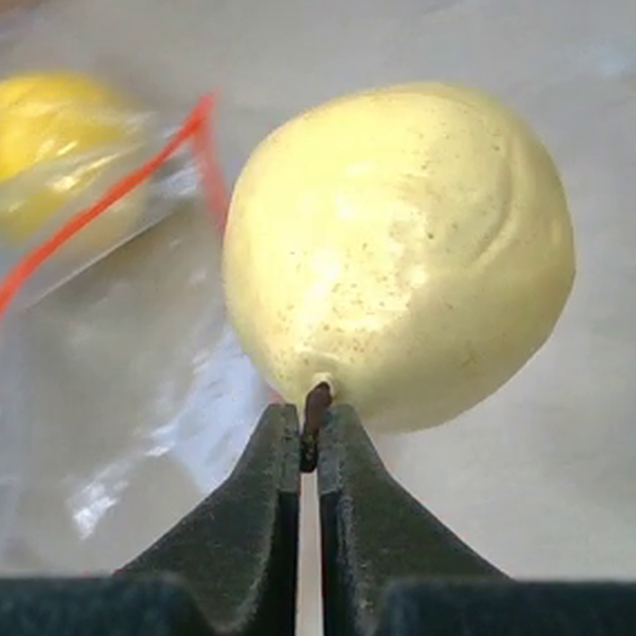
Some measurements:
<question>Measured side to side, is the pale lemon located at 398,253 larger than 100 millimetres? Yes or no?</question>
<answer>No.</answer>
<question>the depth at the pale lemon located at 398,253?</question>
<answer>15 centimetres.</answer>
